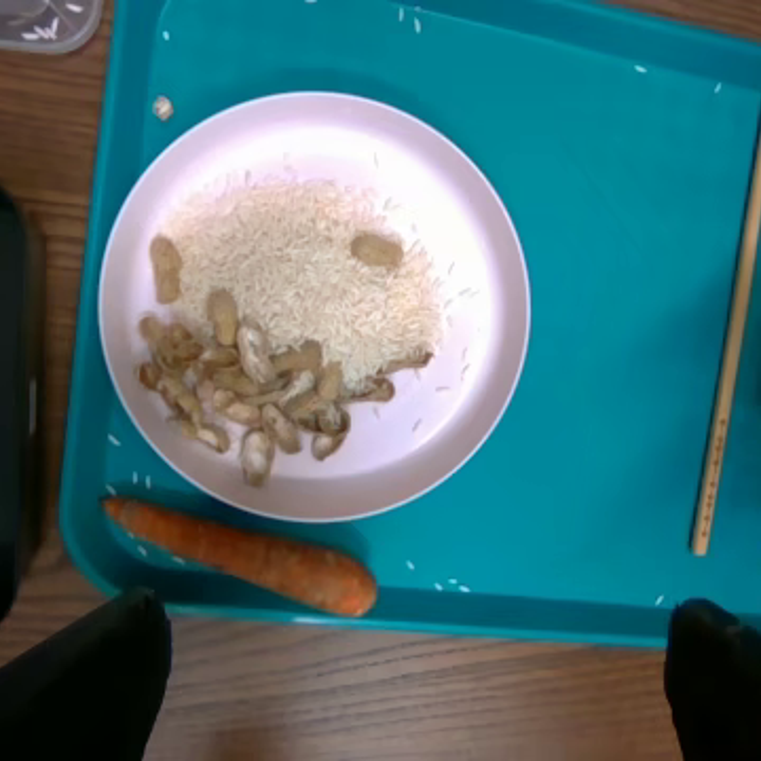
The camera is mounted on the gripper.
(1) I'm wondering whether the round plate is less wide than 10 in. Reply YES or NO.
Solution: YES.
